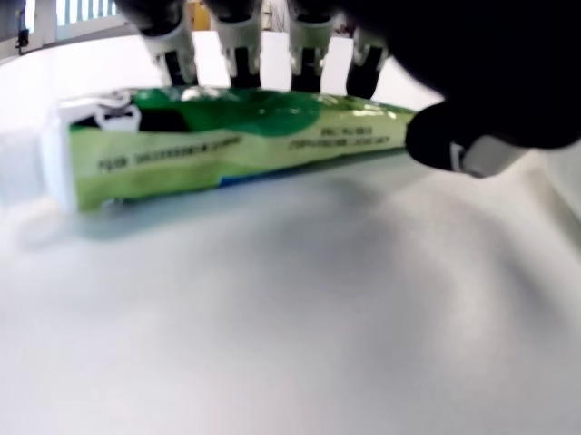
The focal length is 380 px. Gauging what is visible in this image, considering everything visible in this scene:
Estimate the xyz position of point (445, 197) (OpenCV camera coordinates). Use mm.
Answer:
(58, -8, 131)

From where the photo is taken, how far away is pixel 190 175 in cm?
11.1

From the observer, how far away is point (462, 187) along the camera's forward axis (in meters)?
0.140

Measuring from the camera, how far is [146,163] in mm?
100

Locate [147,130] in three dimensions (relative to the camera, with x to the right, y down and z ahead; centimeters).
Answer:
(-3.9, -2.4, 9.7)

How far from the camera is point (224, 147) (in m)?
0.112

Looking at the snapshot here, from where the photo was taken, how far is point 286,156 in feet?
0.412

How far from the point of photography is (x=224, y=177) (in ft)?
0.393

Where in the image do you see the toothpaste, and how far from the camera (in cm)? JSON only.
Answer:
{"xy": [226, 145], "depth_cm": 11.2}

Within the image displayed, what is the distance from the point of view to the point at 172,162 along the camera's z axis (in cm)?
10.5

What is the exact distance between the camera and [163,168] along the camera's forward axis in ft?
0.343
